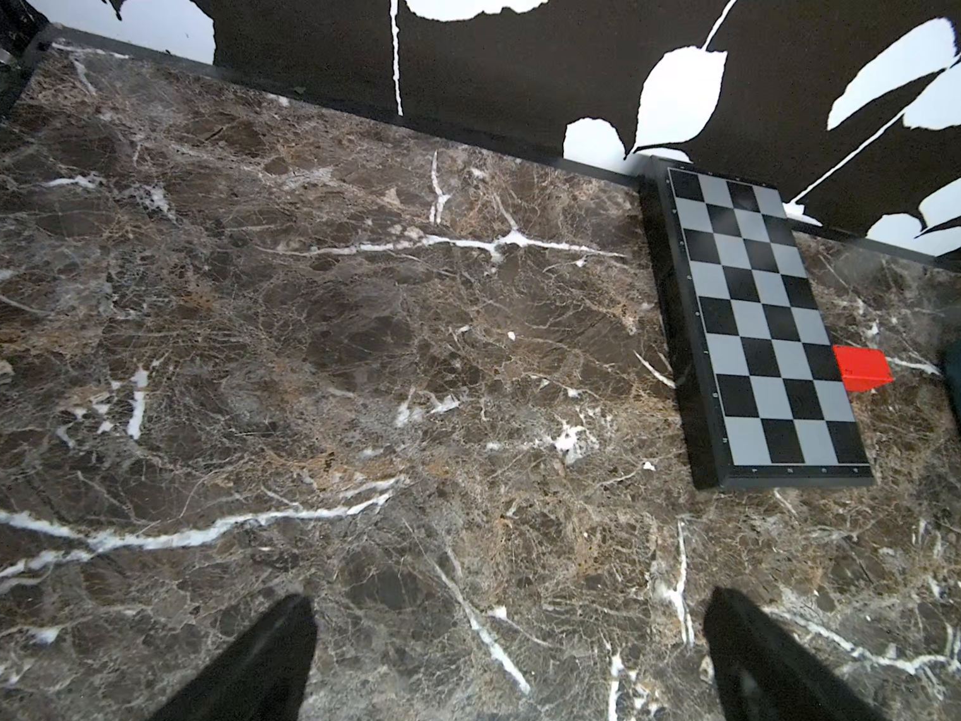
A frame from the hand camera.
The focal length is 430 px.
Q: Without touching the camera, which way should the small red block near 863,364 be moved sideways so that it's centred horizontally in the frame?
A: left
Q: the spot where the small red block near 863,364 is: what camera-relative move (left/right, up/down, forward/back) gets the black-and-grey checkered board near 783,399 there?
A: right 0.097 metres, up 0.025 metres, forward 0.040 metres
